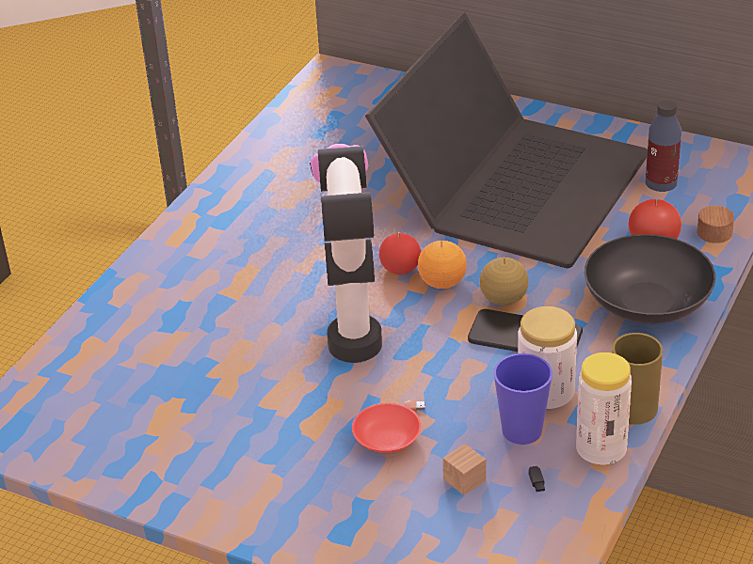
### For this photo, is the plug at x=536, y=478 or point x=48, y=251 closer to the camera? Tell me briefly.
The plug at x=536, y=478, by the look of it.

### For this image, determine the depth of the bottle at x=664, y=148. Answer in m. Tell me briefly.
The bottle at x=664, y=148 sits about 2.61 m away.

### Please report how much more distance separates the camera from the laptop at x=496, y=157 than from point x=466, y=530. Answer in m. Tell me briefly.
My estimate is 0.65 m.

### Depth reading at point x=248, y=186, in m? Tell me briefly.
The depth is 2.73 m.

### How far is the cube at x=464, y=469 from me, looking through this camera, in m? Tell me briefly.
Depth: 2.13 m.

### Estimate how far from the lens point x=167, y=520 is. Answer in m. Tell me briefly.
I'd say 2.13 m.

